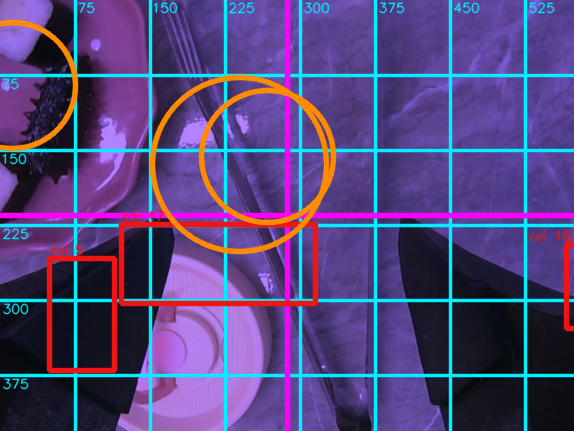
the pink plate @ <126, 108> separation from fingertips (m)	0.145
